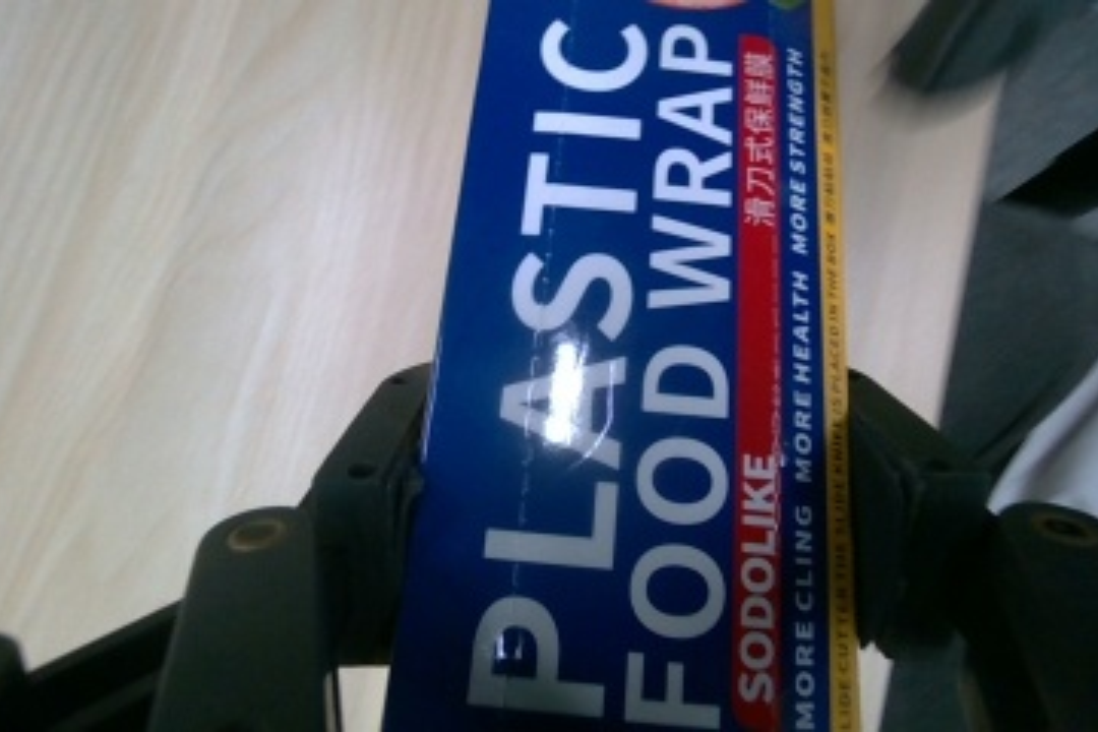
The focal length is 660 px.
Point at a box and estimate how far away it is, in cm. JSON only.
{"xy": [629, 596], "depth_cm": 8.1}
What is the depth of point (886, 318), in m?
0.243
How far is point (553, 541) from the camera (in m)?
0.082
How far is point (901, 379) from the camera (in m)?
0.241
